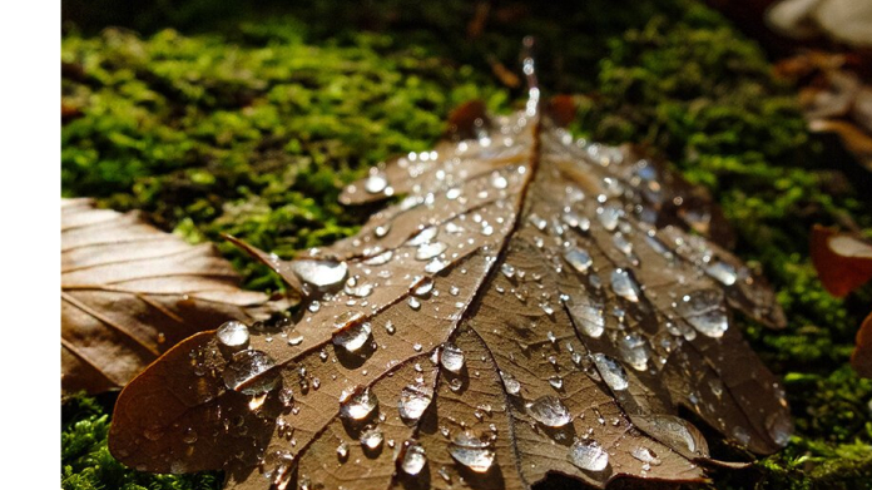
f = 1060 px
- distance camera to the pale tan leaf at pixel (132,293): 17 cm.
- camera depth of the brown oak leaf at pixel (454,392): 14 cm.
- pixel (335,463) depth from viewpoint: 14 cm.
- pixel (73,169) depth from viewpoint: 20 cm.
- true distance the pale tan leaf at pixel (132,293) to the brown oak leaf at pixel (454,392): 6 cm.
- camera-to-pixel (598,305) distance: 16 cm.
